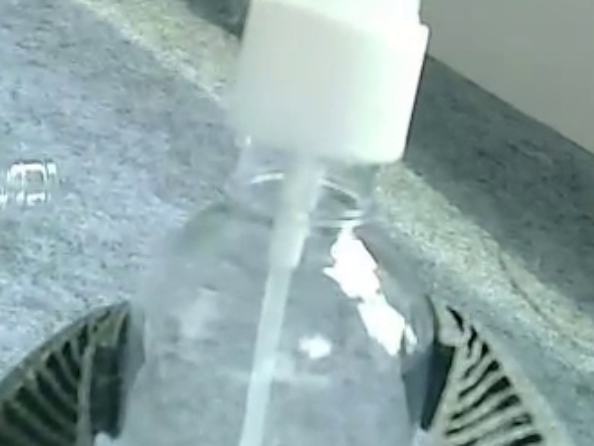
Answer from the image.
Please report the distance between the lens and the spot at pixel (197, 410).
10.0 centimeters.

Tell me whether the spot at pixel (410, 306) is closer to the camera than the spot at pixel (394, 204). Answer yes or no.
Yes.

Tell me: the spot at pixel (295, 152) or the spot at pixel (6, 318), which is nearer the camera?
The spot at pixel (295, 152).

Please report the distance between the lens and the spot at pixel (62, 362).
10.4 centimeters.

Say the depth of the spot at pixel (123, 342).
10.9 centimeters.

How far do you reckon the spot at pixel (197, 410) is from the spot at pixel (62, 362)?
1.9 centimeters.

